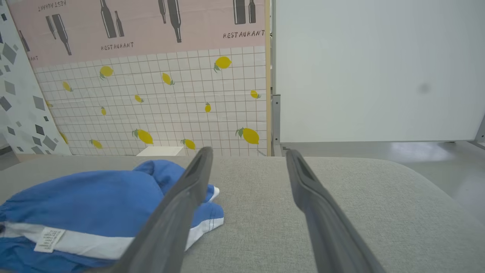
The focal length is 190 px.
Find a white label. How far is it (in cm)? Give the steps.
Pixel: (51, 235)
Edges: (41, 252), (55, 228)
Apparent size = sqrt((55 - 41)**2 + (252 - 228)**2) = 28 px
Real size ~ 2.8 cm
Depth = focal length * real size / apparent size = 190 * 2.8 / 28 = 19.0 cm
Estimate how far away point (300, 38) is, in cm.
89.8
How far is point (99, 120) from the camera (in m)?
1.049
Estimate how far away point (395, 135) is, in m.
1.027
